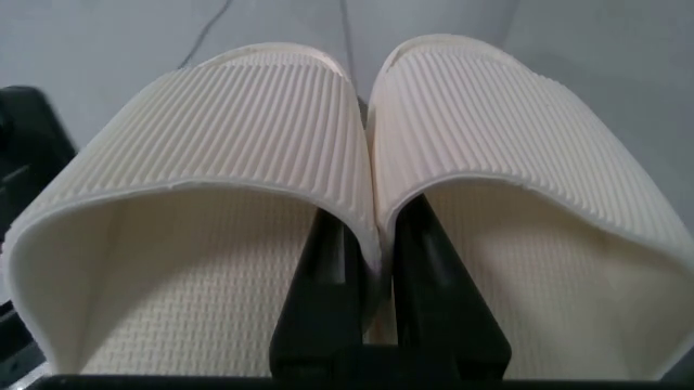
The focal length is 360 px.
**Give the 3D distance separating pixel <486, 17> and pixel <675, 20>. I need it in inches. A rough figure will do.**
6

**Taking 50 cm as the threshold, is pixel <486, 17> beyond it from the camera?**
No.

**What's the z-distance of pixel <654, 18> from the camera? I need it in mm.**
212

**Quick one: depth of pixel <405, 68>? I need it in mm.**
148

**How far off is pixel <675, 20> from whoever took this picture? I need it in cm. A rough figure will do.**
20

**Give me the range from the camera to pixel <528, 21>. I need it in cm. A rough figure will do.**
28

